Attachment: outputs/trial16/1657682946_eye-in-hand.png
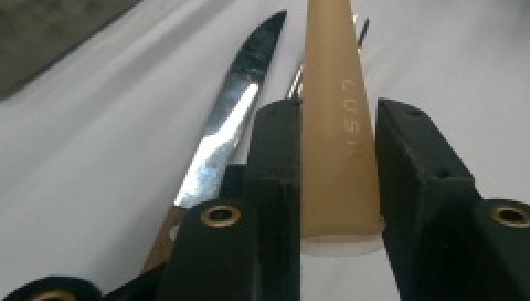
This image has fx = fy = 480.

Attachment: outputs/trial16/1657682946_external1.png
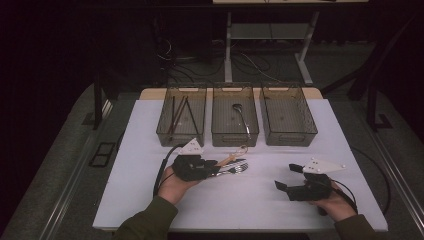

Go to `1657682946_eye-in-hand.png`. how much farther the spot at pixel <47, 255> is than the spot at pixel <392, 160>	6.7 cm
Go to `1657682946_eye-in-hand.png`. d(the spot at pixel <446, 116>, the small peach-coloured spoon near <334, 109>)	11.2 cm
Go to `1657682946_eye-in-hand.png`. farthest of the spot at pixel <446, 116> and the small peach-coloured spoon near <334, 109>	the spot at pixel <446, 116>
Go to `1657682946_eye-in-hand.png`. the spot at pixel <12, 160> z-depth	16.8 cm
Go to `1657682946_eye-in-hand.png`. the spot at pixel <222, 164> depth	17.4 cm
